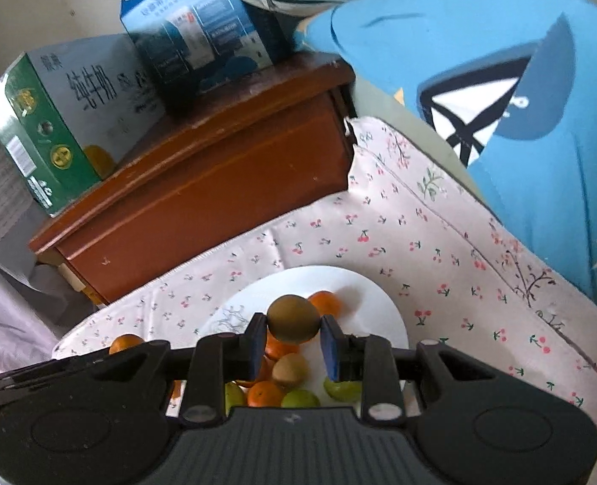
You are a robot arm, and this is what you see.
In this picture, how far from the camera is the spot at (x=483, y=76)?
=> 124 mm
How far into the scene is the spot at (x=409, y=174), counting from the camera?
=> 263 mm
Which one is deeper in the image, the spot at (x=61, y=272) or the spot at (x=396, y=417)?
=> the spot at (x=61, y=272)
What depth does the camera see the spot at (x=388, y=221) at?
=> 328 mm
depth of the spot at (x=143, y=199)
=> 348 mm
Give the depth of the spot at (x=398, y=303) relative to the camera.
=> 259 mm
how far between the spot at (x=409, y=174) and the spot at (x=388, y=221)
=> 75 mm
